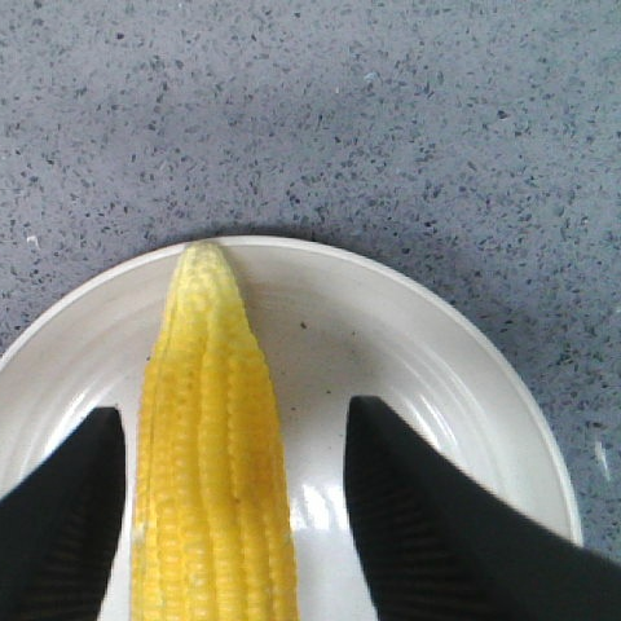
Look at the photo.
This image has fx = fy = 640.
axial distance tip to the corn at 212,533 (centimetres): 2
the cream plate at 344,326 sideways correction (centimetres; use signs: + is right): 4
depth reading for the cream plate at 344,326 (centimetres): 21
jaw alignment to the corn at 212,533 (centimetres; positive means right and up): [-1, -4]
